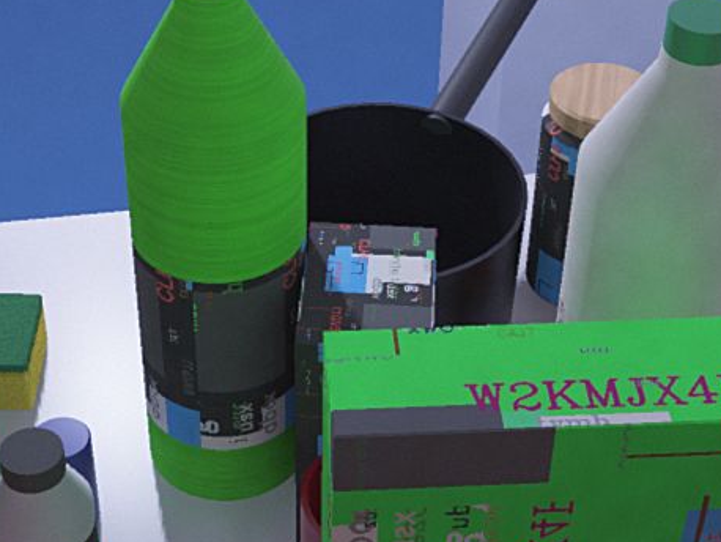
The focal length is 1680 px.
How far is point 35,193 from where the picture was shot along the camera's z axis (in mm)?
2567

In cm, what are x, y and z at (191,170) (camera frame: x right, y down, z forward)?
(-7.7, -4.6, 76.4)

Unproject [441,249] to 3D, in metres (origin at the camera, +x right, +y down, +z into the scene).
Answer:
(0.051, -0.013, 1.067)

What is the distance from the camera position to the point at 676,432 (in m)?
0.586

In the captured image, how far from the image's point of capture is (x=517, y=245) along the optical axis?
0.951 m

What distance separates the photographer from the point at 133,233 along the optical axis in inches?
32.40

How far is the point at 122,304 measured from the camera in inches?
40.41

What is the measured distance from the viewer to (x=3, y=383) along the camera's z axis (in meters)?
0.939

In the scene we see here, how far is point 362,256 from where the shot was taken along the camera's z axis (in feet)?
2.751

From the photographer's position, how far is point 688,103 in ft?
2.333

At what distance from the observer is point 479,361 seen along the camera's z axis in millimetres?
605
